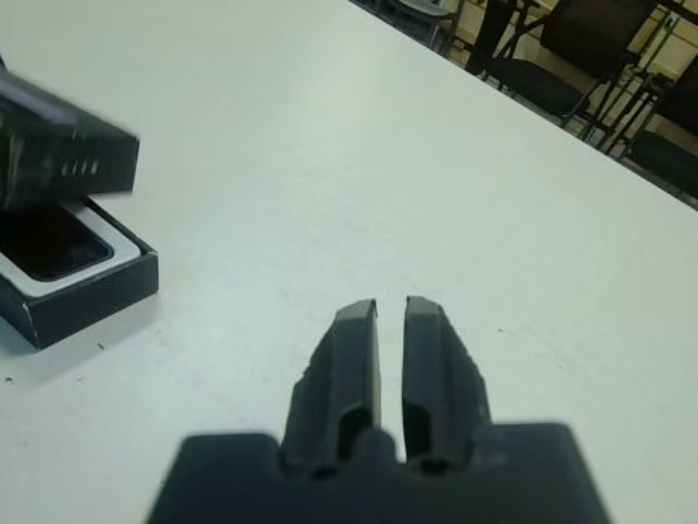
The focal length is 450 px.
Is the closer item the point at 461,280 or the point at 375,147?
the point at 461,280

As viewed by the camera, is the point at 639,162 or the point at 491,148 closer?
the point at 491,148

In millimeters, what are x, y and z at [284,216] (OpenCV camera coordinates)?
(-36, -25, 265)

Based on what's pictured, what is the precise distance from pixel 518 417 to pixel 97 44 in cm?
37.6

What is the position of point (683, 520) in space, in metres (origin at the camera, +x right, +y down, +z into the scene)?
(0.152, 0.116, 0.177)

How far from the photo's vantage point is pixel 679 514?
17.9 cm

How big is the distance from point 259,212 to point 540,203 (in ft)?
0.801

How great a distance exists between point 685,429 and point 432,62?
1.625 feet

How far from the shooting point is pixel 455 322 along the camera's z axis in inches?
9.36

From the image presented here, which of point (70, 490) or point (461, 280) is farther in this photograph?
point (461, 280)

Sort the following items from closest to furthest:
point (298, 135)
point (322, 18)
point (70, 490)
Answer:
point (70, 490) < point (298, 135) < point (322, 18)

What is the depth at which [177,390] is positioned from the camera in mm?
165

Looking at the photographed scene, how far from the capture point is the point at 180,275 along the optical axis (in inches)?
8.23

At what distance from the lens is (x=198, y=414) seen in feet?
0.526

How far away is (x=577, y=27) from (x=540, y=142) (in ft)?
6.809

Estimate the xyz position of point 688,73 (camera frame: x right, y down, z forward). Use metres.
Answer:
(1.445, -0.808, 1.908)

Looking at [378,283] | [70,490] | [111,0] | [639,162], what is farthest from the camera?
[639,162]

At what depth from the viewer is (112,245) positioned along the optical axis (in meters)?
0.182

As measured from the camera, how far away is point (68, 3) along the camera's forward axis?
0.397 metres

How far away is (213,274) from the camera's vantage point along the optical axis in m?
0.216

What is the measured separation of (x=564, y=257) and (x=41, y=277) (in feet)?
1.013

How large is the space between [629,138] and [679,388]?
2257 mm

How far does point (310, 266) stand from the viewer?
238 mm
